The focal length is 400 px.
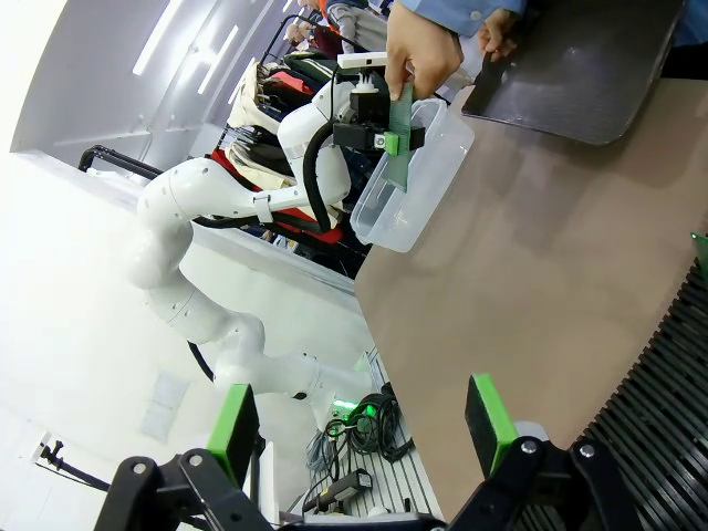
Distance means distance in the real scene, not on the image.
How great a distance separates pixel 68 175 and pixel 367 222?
1.78m

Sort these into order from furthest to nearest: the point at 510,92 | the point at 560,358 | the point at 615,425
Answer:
the point at 510,92 → the point at 560,358 → the point at 615,425

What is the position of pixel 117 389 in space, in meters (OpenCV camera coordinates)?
(-1.417, 0.690, 2.028)

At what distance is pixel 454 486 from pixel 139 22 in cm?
321.3

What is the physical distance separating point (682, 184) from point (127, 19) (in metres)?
3.01

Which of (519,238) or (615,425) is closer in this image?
(615,425)

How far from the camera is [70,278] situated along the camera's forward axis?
1.76 m

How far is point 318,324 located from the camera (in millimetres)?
2088

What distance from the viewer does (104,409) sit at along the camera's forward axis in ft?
6.80

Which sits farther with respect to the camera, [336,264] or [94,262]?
[336,264]

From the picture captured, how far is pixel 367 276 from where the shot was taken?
3.234 feet

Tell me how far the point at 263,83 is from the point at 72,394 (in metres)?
2.18

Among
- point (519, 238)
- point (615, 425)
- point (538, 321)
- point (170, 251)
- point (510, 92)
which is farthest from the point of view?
point (170, 251)

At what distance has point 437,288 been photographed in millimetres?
662

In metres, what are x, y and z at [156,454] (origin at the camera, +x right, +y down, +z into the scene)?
(-1.318, 1.193, 2.242)

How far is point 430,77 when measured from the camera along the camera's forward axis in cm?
40.0

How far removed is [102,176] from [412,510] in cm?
223.9

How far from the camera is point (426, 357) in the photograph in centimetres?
60.4

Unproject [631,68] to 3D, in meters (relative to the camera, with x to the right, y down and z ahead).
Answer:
(0.333, -0.249, 0.352)

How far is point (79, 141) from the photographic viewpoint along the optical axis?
89.88 inches

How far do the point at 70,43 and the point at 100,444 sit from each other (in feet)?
8.31

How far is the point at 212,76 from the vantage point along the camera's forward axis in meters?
5.01

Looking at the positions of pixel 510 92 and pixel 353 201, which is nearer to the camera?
pixel 510 92
